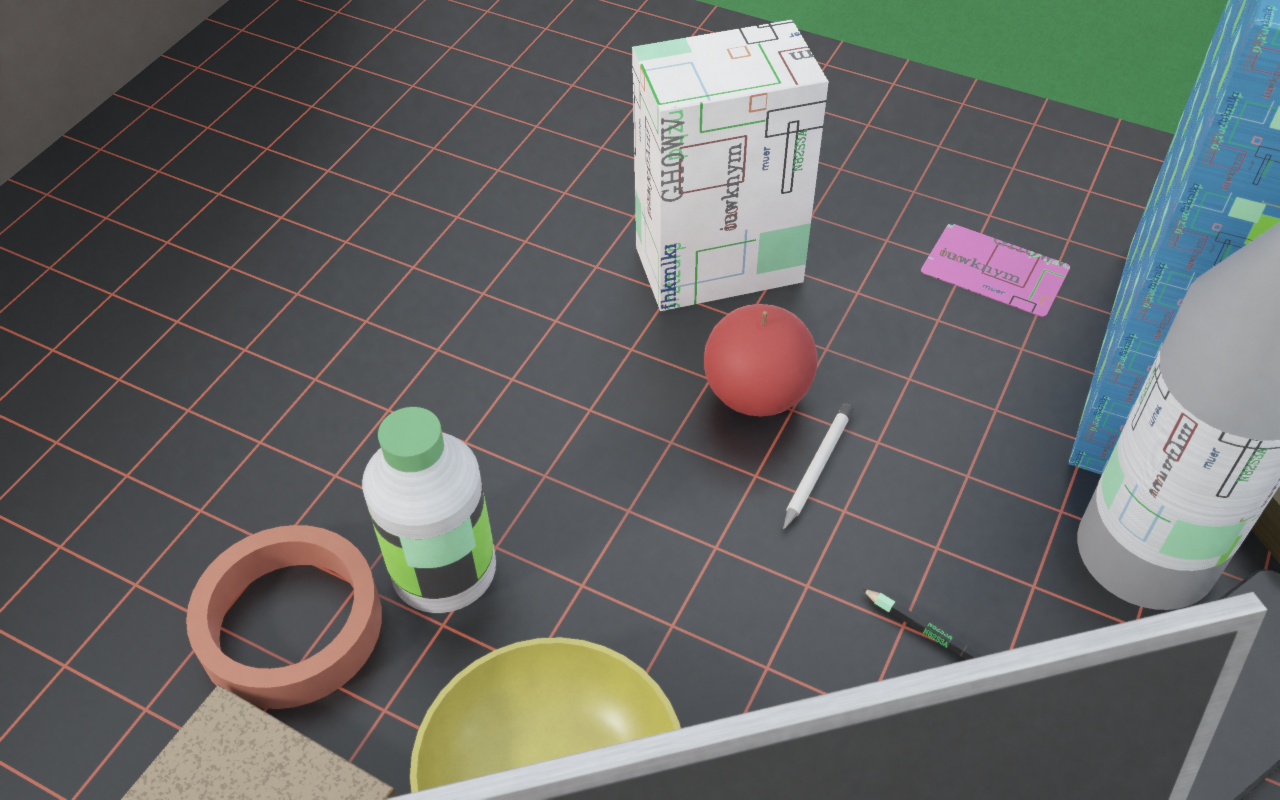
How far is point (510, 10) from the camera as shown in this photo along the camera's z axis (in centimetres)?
103.7

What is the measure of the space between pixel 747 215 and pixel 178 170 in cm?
42.7

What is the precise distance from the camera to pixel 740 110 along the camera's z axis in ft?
2.334

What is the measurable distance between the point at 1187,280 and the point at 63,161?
763mm

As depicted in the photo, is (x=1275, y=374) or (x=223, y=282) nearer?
(x=1275, y=374)

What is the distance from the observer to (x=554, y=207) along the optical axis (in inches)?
34.91

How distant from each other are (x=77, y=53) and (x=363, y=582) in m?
0.512

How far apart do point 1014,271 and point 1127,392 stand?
180 mm

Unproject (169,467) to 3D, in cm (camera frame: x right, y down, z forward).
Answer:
(-27.8, 4.0, 74.8)

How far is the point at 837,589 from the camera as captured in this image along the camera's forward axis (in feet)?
2.264

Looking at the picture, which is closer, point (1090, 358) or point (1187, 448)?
point (1187, 448)

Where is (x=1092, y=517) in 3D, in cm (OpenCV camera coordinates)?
(24.4, 6.3, 68.2)

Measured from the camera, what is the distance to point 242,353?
2.638ft

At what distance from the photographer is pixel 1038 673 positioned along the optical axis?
0.416 m

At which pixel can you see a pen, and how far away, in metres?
[818, 463], 0.735 metres

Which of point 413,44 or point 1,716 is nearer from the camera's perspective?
point 1,716

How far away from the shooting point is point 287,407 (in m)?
0.776

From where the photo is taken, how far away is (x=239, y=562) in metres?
0.680
